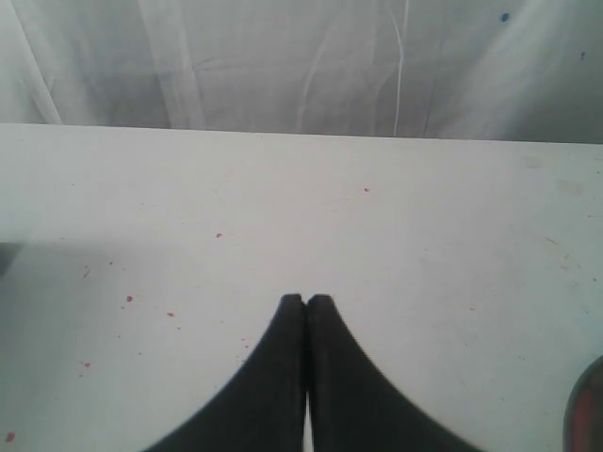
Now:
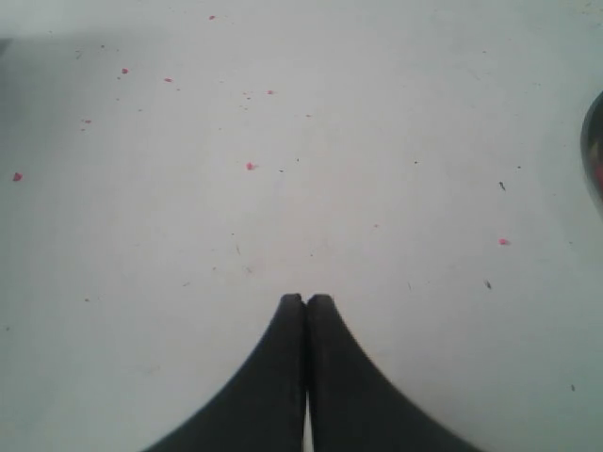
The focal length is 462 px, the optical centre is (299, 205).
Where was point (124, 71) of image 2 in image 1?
[129, 298]
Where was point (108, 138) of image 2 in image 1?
[106, 395]
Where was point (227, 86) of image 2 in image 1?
[226, 327]
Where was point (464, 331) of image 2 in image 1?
out of view
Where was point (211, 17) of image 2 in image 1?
[218, 235]
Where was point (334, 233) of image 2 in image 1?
out of view
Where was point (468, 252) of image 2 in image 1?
out of view
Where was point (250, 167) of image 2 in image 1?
hidden
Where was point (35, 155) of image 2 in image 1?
[31, 414]
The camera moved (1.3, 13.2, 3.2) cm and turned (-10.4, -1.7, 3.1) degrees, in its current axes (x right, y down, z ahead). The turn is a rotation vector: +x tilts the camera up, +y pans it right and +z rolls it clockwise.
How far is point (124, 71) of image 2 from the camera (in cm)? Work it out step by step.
Same point in image 1: (129, 298)
Lens distortion: small
Without the rotation = (129, 298) rotated by (10.4, 1.7, -3.1) degrees = (151, 221)
Disparity in y = 221 - 71 = 150 px
Pixels from centre = 221 - 205 = 16 px
Depth = (focal length * move down - pixels from centre * move ahead) / disparity = (462 * 13.2 - 16 * 3.2) / 150 = (6098.4 - 51.2) / 150 = 6047.2 / 150 = 40.3 cm
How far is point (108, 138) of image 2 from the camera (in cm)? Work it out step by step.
Same point in image 1: (106, 395)
Lens distortion: small
Without the rotation = (106, 395) rotated by (10.4, 1.7, -3.1) degrees = (140, 310)
Disparity in y = 310 - 138 = 172 px
Pixels from centre = 310 - 205 = 105 px
Depth = (focal length * move down - pixels from centre * move ahead) / disparity = (462 * 13.2 - 105 * 3.2) / 172 = (6098.4 - 336) / 172 = 5762.4 / 172 = 33.5 cm
